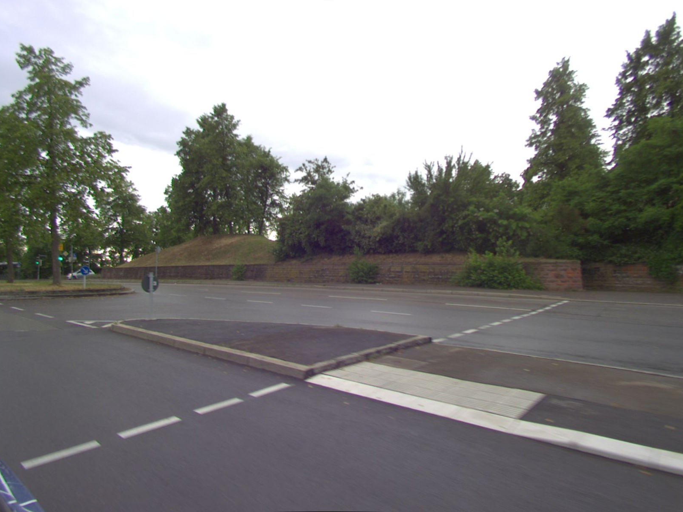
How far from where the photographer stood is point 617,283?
20674 mm

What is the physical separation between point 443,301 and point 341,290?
6.05 meters

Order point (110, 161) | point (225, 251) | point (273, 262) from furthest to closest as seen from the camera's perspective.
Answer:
1. point (225, 251)
2. point (273, 262)
3. point (110, 161)

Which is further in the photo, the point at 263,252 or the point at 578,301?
the point at 263,252

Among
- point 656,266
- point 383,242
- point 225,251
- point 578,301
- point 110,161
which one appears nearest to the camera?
point 578,301

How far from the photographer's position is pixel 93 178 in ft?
66.5

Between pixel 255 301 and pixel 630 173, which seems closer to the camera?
pixel 255 301

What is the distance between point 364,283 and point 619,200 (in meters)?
13.1

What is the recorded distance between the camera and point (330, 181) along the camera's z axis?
2855 cm

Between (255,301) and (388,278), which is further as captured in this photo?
(388,278)

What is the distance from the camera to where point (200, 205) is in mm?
48143

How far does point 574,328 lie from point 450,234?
15.0m

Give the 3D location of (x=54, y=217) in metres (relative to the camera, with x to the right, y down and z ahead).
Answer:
(-14.46, -1.88, 21.12)

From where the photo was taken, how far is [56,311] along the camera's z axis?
12.4 meters

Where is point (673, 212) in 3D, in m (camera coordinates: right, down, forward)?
(14.50, -1.84, 18.96)

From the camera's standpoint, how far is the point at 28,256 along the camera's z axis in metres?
66.0

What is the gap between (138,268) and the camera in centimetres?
4175

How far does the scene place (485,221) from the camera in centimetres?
2181

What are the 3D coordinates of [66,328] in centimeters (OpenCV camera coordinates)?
(-580, 149, 886)

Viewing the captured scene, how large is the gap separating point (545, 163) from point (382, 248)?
1695cm

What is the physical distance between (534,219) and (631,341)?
14339mm

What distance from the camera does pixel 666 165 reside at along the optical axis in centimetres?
1957

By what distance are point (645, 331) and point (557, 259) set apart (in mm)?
11307
